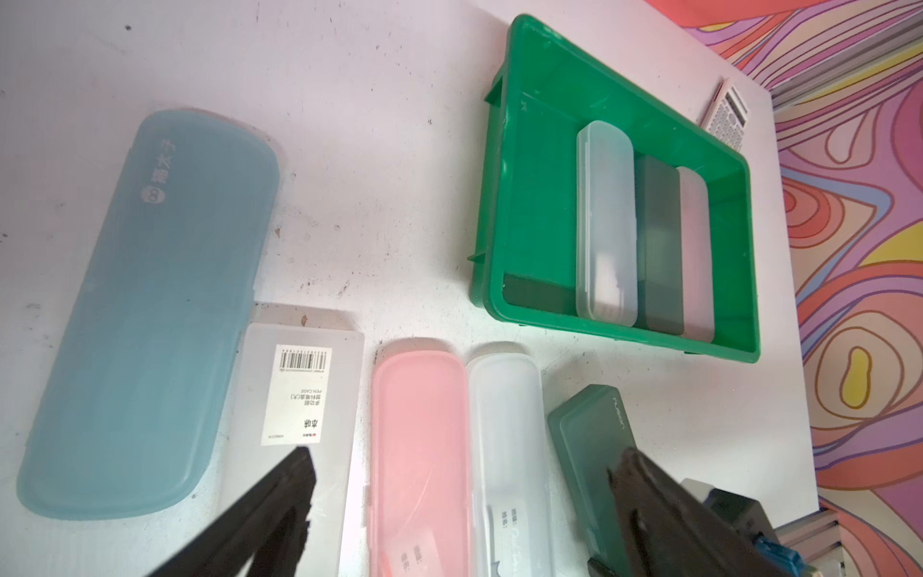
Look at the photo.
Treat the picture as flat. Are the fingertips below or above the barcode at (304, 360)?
Below
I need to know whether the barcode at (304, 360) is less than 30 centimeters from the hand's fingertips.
Yes
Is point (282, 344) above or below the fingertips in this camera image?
Above
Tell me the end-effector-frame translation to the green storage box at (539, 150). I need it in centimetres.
8.1 to the right, 5.2 up, 30.1 forward
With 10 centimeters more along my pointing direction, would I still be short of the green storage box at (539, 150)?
Yes
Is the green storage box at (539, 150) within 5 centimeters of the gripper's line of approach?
No
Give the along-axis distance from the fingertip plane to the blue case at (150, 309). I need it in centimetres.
9.3
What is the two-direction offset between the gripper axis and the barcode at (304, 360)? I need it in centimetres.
10.1 to the left, 4.6 down
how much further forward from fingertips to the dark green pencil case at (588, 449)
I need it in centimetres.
13.1
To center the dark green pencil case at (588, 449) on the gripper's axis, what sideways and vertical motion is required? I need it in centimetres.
11.2 to the right, 16.4 down
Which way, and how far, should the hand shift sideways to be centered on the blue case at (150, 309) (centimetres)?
17.6 to the left
